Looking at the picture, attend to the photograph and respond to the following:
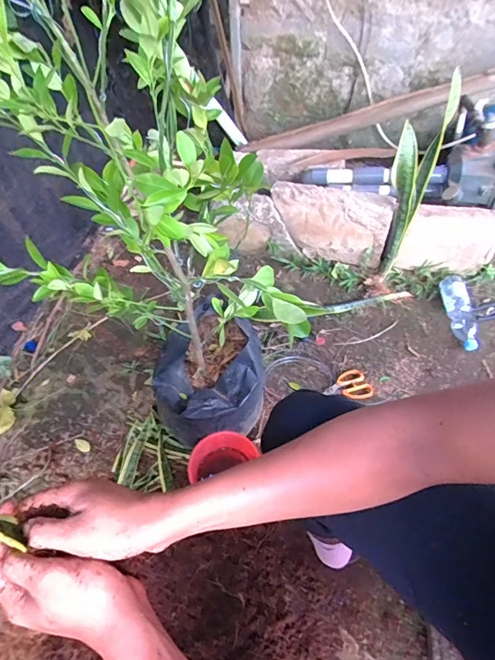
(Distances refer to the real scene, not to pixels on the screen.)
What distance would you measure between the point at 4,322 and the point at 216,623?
970 mm

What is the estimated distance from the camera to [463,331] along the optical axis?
120.1 cm

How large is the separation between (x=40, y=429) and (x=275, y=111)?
1.454 metres

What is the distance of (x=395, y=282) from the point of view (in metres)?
1.306

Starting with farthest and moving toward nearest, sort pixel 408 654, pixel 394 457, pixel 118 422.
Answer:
1. pixel 118 422
2. pixel 408 654
3. pixel 394 457

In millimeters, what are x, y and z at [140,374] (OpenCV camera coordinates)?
(-283, 119, 1131)

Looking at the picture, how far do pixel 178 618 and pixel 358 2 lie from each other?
1844 mm

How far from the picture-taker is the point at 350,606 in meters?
0.805

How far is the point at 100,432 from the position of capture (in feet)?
3.418

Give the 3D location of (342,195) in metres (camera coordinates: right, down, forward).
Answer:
(0.280, -0.398, 1.244)

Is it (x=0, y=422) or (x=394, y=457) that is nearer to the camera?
(x=394, y=457)

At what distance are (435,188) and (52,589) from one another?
1341 millimetres

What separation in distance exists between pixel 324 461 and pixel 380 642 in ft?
2.043

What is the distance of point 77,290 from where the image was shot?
0.626m

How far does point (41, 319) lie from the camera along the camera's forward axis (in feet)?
4.245

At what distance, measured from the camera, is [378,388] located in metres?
1.094

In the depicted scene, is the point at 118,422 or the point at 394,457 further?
the point at 118,422

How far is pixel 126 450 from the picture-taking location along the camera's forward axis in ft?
3.319

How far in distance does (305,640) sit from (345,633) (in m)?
0.078

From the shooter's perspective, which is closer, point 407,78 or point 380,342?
point 380,342

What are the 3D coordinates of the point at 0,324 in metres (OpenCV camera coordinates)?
(-0.698, -0.014, 1.224)

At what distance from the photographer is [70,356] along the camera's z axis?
1.191 m

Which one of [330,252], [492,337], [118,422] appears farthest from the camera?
[330,252]
